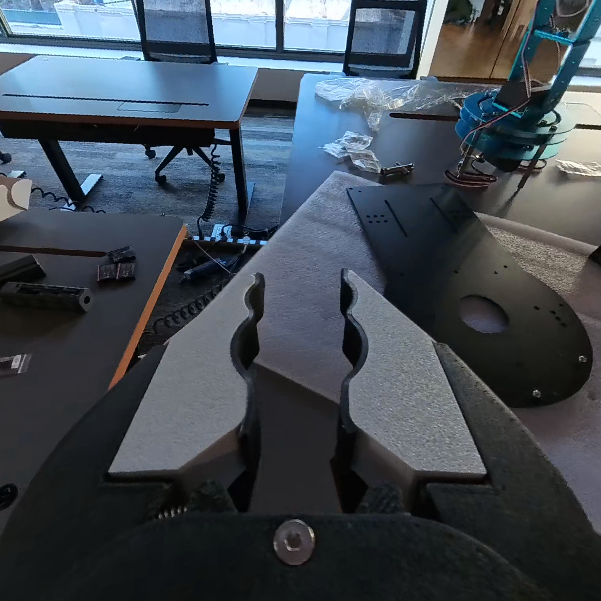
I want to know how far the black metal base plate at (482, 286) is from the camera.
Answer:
about 29.7 cm
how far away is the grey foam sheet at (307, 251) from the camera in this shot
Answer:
about 32.8 cm
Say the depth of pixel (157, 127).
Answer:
about 149.8 cm
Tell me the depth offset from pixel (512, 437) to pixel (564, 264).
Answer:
about 25.9 cm
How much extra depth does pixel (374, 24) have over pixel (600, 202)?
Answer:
about 165.3 cm
